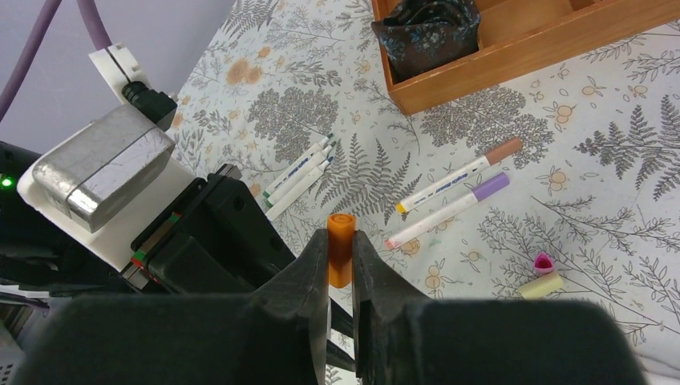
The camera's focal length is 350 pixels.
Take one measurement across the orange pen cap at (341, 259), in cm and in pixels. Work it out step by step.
Physical span ~ 3.4 cm
Opposite edges: (341, 213), (341, 288)
Span in the image = 288 - 213 = 75 px
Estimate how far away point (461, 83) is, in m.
0.323
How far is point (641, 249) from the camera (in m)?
0.243
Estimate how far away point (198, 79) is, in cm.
58.7
